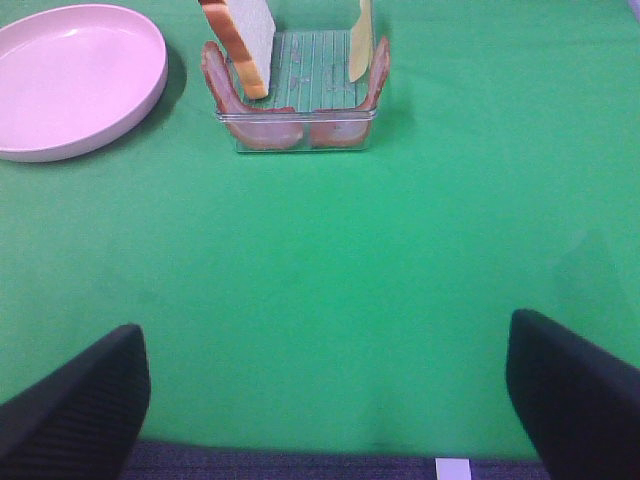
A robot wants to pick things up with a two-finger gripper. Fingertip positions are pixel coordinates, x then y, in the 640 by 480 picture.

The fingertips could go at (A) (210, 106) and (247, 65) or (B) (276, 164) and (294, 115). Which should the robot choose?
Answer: B

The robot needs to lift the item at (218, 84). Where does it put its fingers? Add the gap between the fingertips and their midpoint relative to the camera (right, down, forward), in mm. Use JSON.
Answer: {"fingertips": [[198, 82], [261, 87]], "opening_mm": 53, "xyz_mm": [-74, -111, 409]}

